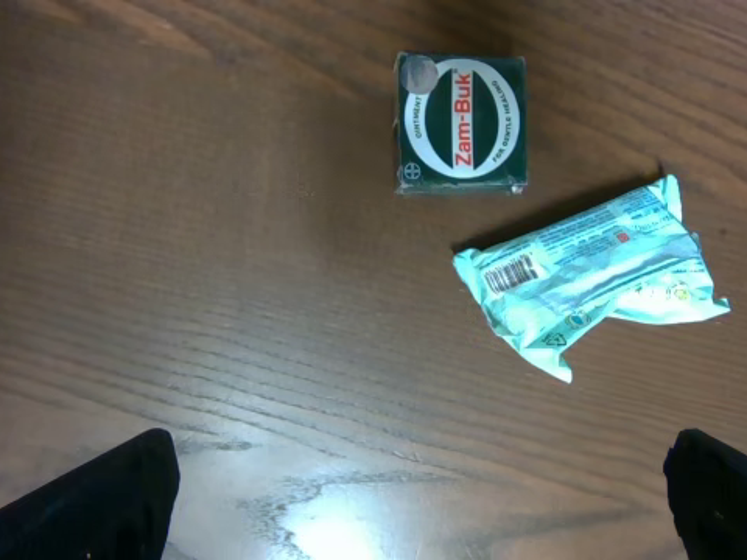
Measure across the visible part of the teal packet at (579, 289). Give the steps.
Real span ~ 10.7 cm
Endpoints: (491, 326), (697, 241)
Apparent span = sqrt((697 - 491)**2 + (326 - 241)**2) = 223 px
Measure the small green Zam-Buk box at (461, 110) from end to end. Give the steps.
Real span ~ 6.3 cm
Endpoints: (461, 56), (461, 192)
Apparent span = 192 - 56 = 136 px
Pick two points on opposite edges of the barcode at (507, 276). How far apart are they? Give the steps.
Real span ~ 2.3 cm
Endpoints: (489, 284), (533, 265)
Apparent span = sqrt((533 - 489)**2 + (284 - 265)**2) = 48 px
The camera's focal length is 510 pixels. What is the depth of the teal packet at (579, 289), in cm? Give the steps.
Distance from the camera = focal length * real span / apparent span = 510 * 10.7 / 223 = 24.5 cm
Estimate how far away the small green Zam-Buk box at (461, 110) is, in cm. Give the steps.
Distance from the camera = focal length * real span / apparent span = 510 * 6.3 / 136 = 23.6 cm
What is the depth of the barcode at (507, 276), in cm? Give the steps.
Distance from the camera = focal length * real span / apparent span = 510 * 2.3 / 48 = 24.4 cm
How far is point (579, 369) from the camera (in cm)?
27.6
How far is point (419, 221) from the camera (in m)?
0.26
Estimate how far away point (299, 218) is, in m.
0.25
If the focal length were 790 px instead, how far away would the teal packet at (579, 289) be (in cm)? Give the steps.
Distance from the camera = focal length * real span / apparent span = 790 * 10.7 / 223 = 37.9 cm
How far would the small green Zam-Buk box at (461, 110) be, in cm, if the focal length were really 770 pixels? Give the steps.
Distance from the camera = focal length * real span / apparent span = 770 * 6.3 / 136 = 35.7 cm
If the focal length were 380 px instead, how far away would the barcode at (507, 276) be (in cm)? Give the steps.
Distance from the camera = focal length * real span / apparent span = 380 * 2.3 / 48 = 18.2 cm
